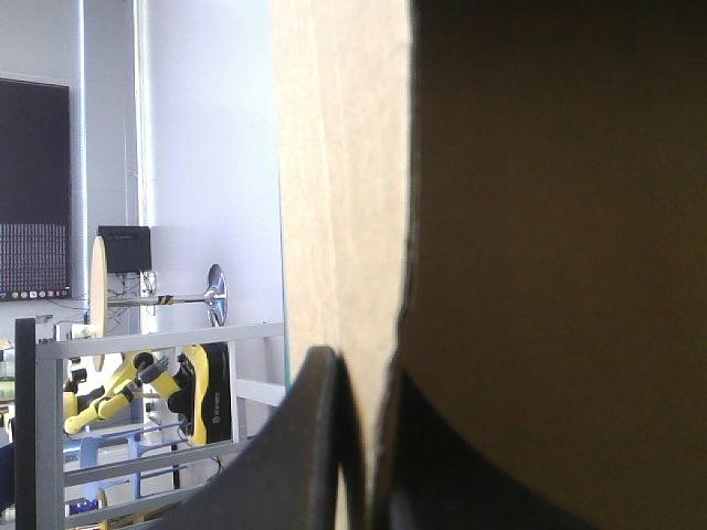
Relative to the camera, the surface at (398, 459) sits at a depth of 7.3 centimetres.
A string stretched from the surface at (402, 438) to the surface at (398, 459) would measure 0.6 centimetres.
The estimated distance from the surface at (476, 479) to the surface at (349, 494) is 3.0 centimetres.
From the lens, the surface at (455, 477) is about 6.8 centimetres away.
The nearer to the camera, of the surface at (476, 479) and the surface at (349, 494), is the surface at (476, 479).
